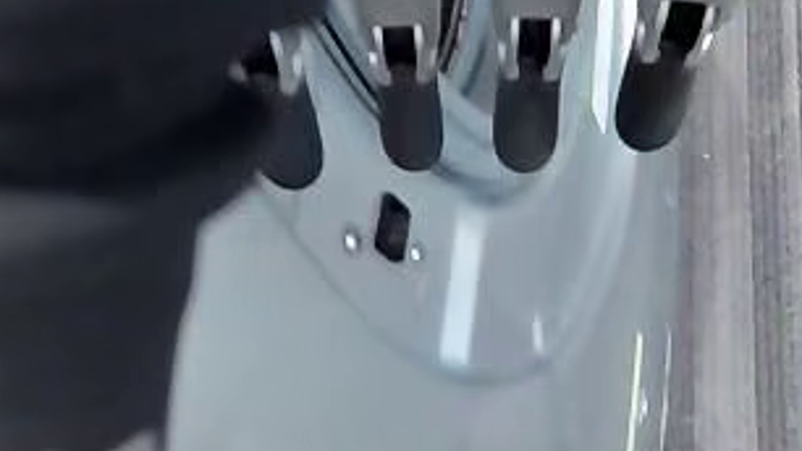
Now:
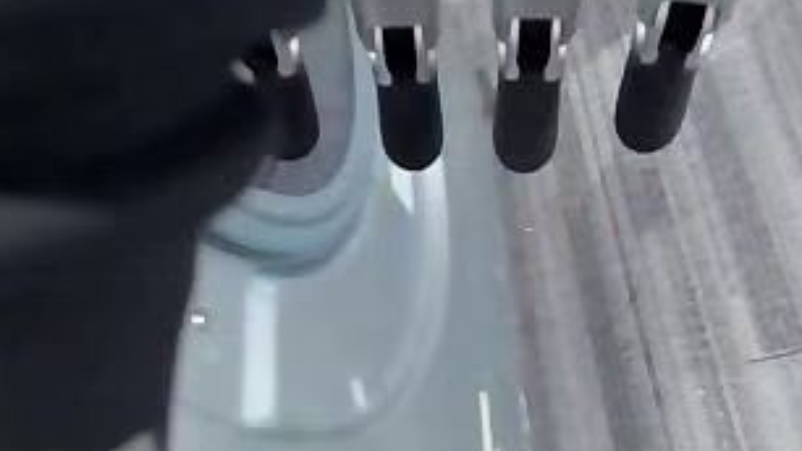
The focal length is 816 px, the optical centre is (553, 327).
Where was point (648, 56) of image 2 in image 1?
on the gripper
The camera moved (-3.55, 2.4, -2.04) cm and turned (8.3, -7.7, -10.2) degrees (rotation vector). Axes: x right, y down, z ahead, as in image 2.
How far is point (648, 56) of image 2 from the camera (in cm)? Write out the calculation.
Same point in image 1: it moves with the camera, so can't triangulate
Depth ≈ 17.2 cm
